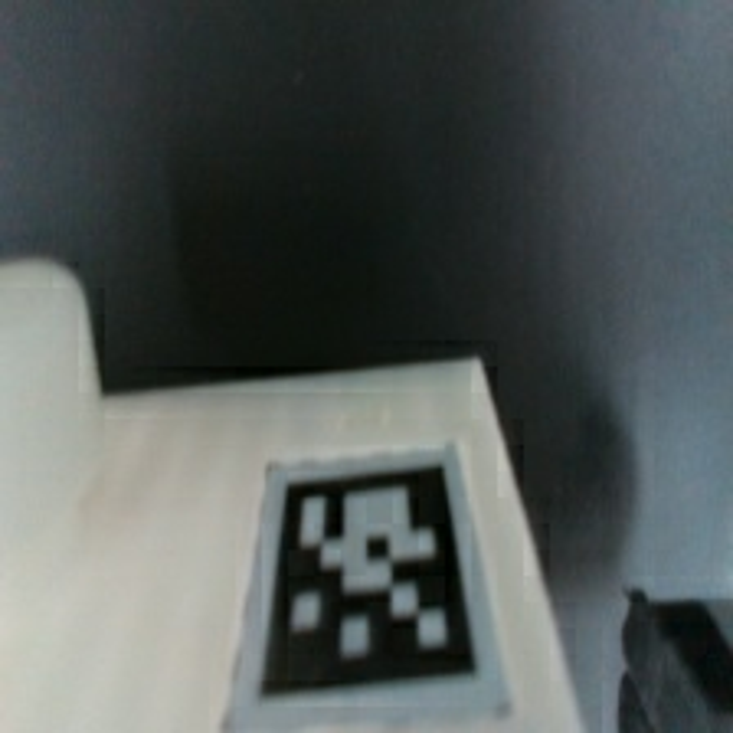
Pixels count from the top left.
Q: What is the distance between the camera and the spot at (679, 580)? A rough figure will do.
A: 9 cm
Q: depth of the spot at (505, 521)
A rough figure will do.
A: 6 cm
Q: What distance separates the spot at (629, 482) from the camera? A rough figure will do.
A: 9 cm
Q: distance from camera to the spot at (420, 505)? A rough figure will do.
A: 6 cm
